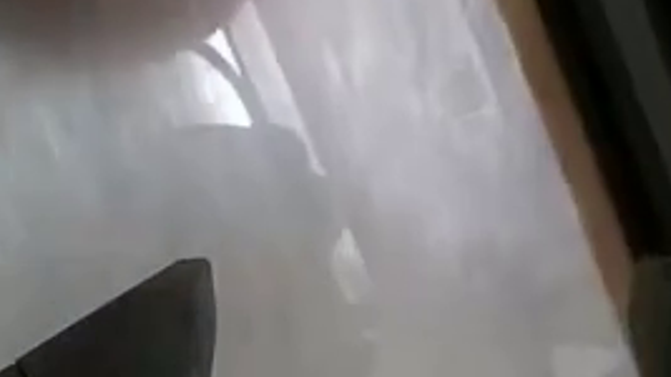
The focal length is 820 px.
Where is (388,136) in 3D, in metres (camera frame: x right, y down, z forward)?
(0.009, -0.008, 0.132)

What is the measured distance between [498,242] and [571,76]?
30mm

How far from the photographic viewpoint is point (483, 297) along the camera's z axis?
0.440 ft

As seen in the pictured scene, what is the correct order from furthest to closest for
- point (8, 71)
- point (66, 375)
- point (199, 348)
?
point (8, 71) > point (199, 348) > point (66, 375)

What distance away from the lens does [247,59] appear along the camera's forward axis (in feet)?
0.424

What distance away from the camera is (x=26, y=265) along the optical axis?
4.86 inches

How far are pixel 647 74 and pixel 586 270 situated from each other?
3.4 cm

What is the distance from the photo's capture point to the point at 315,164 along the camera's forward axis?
5.14 inches

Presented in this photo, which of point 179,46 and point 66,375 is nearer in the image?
point 66,375

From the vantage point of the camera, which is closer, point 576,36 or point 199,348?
point 199,348

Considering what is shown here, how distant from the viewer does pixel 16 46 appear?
12.4 cm

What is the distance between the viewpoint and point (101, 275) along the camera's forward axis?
125mm

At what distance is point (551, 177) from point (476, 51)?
2.4cm

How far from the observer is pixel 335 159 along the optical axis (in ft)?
0.430

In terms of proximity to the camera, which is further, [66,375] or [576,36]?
[576,36]

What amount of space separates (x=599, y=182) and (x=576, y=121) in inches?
0.43

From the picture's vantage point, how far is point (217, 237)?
5.04 inches

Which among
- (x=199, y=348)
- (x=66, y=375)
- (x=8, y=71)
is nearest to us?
(x=66, y=375)

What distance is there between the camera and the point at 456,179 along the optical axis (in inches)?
5.27

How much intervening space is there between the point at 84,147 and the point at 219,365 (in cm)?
3.9

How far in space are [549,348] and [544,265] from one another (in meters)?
0.014

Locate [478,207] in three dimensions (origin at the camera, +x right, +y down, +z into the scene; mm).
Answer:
(23, 3, 134)

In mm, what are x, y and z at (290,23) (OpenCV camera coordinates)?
(-7, -26, 130)
